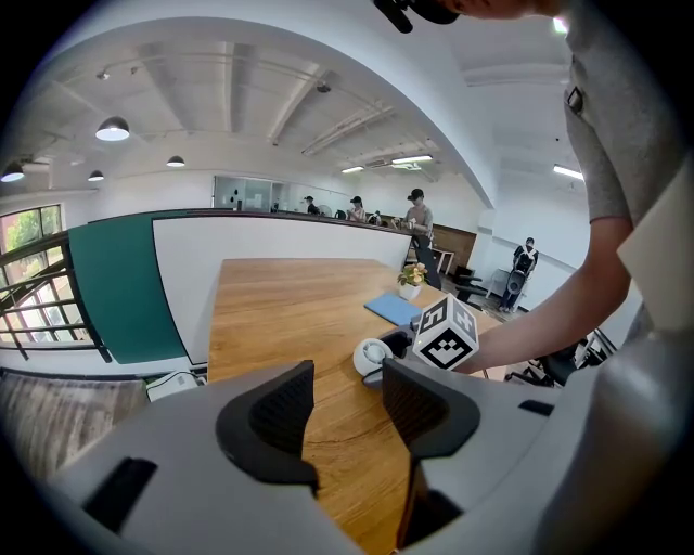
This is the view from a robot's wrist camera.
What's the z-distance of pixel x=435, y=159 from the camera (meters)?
3.45
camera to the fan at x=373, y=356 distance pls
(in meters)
0.27
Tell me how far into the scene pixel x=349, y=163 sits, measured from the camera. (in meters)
5.15
